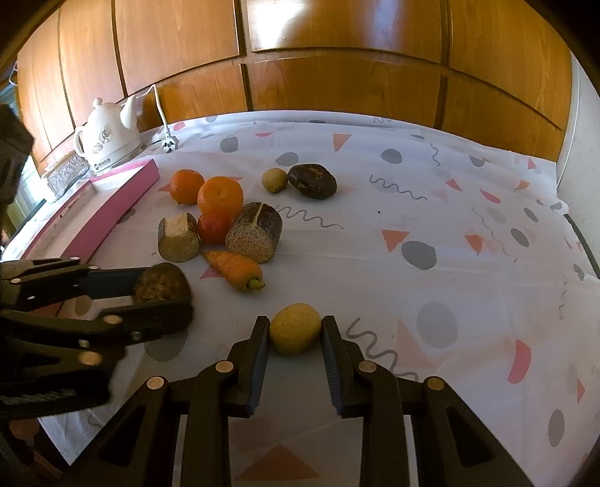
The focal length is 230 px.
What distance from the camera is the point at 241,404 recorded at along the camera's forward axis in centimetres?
6.3

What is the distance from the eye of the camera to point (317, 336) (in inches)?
4.39

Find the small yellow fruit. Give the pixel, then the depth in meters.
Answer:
(294, 329), 0.106 meters

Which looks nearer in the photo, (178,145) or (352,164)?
(352,164)

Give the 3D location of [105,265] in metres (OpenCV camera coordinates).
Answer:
(-0.178, 0.003, 0.163)

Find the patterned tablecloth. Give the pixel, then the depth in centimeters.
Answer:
[431,209], 19.8 centimeters

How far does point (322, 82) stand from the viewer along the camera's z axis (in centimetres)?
33.6

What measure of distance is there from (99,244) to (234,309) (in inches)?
7.31

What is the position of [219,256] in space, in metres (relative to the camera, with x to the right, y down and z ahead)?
(-0.051, -0.003, 0.150)

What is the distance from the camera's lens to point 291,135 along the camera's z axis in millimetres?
283

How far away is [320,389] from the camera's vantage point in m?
0.100

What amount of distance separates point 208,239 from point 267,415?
0.126 m

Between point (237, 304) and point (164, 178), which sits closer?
point (237, 304)

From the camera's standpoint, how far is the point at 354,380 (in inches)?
2.86

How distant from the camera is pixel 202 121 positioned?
400 millimetres

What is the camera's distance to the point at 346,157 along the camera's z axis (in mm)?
273

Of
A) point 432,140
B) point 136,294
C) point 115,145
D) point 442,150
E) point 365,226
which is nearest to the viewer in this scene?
point 136,294

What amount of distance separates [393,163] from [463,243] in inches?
5.81

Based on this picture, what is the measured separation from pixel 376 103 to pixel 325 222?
1.090ft
